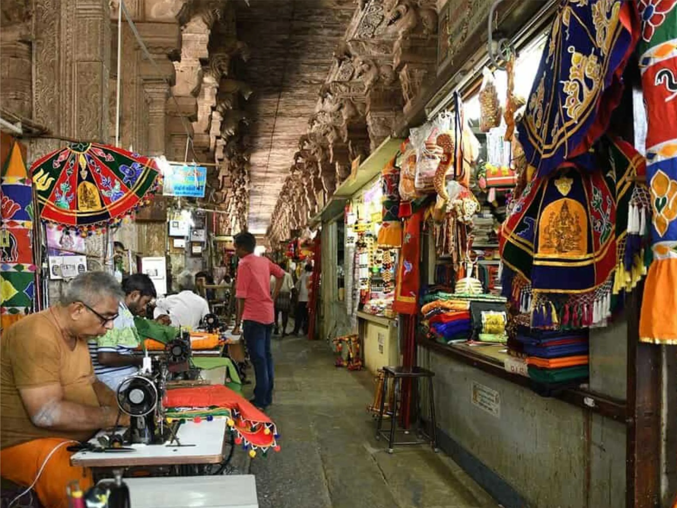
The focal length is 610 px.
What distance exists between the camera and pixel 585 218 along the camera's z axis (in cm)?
299

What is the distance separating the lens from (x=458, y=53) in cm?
460

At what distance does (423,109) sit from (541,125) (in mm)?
2816

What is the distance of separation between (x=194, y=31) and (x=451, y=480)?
8.50 m

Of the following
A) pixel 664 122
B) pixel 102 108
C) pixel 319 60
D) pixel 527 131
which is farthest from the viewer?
pixel 319 60

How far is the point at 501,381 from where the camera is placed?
4.36 metres

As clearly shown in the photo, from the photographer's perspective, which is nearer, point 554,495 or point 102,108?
point 554,495

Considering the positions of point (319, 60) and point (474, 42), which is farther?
point (319, 60)

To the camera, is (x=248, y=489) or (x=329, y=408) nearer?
(x=248, y=489)

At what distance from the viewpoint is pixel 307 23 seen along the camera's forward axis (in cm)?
1091

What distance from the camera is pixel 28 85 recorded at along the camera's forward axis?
18.2 feet

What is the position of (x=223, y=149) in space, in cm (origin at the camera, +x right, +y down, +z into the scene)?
(-343, -311, 1828)

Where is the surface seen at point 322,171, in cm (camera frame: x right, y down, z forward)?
(-43, -216, 1605)

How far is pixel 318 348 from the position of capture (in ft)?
44.1

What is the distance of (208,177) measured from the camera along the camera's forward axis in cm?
1698

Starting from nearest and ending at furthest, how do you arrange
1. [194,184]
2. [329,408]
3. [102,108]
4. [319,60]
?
[102,108] < [329,408] < [194,184] < [319,60]

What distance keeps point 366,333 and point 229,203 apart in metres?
17.6

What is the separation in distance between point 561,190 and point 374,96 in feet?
22.8

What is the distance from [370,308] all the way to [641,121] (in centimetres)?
702

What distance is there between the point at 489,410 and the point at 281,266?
94.9 ft

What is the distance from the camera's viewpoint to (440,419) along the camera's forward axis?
19.1 feet

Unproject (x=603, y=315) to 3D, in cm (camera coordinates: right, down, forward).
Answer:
(124, 29, 287)

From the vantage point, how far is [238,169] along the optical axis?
24.8 m
